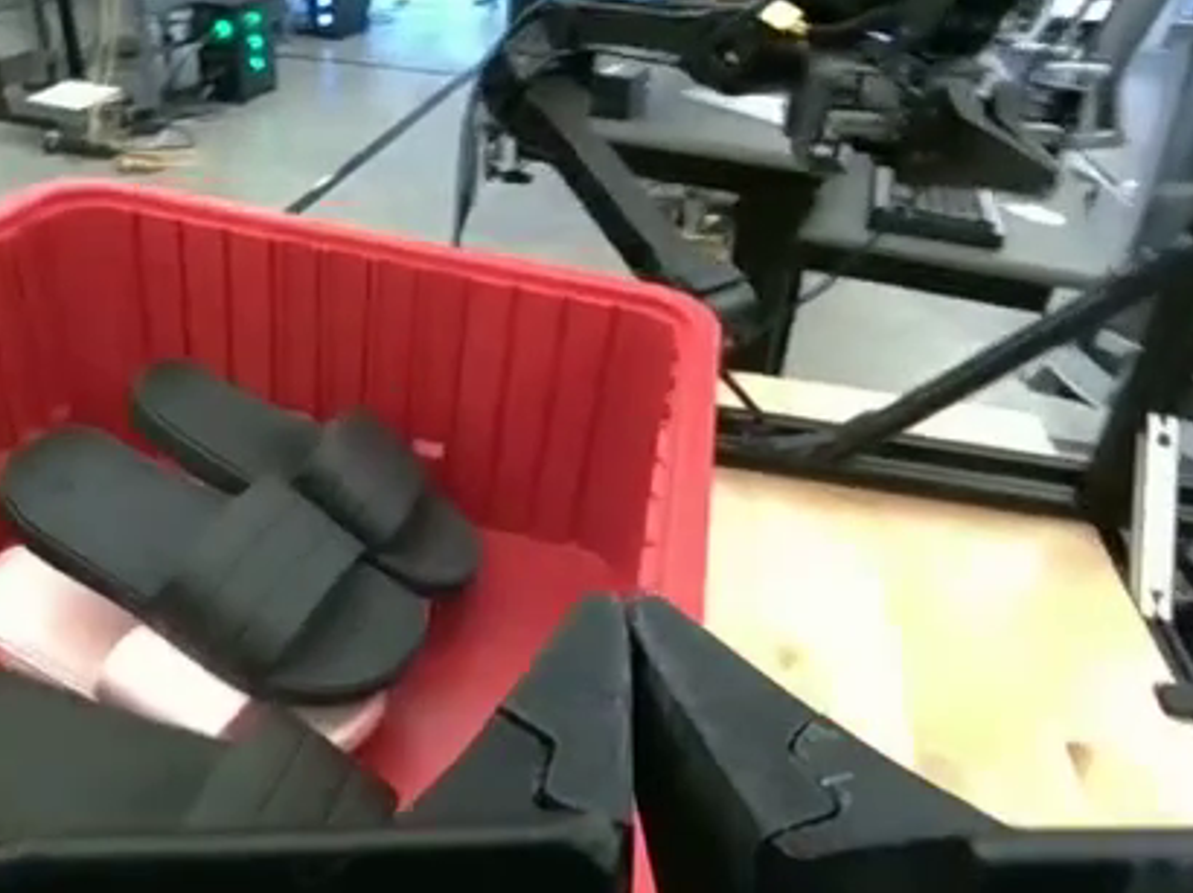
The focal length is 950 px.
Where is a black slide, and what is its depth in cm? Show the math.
Location: (234, 568)
Endpoints: (163, 632), (266, 477)
Size in the image = √((266 - 163)² + (632 - 477)²) = 186 px
Physical size ≈ 9.3 cm
Distance = focal length · physical size / size in the image = 950 · 9.3 / 186 = 47.5 cm
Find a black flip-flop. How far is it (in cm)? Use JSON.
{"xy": [1, 760], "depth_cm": 39.6}
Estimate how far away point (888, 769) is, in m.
0.066
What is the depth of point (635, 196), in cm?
78.2
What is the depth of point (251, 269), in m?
0.610
